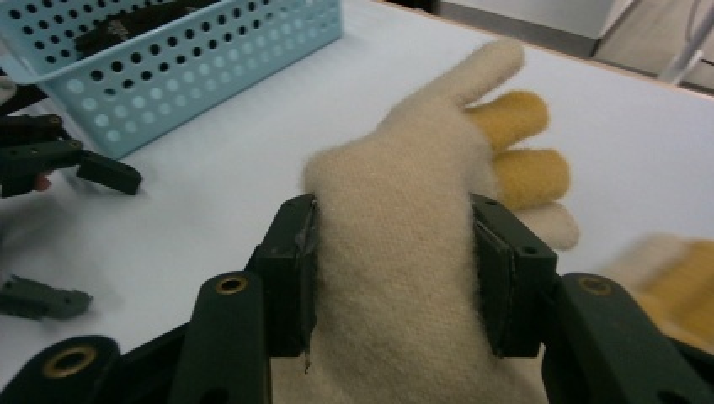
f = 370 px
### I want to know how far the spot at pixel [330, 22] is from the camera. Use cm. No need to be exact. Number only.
38

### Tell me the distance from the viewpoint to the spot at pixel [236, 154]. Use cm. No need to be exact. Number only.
30

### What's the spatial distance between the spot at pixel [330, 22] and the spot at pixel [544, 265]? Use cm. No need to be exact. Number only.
38

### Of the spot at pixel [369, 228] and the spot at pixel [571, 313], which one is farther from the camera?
spot at pixel [369, 228]

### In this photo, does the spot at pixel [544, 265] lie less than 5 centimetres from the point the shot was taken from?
no

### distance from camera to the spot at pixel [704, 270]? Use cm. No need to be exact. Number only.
19

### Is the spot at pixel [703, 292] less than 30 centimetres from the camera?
yes

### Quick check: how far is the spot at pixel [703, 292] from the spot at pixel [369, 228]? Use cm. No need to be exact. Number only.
20

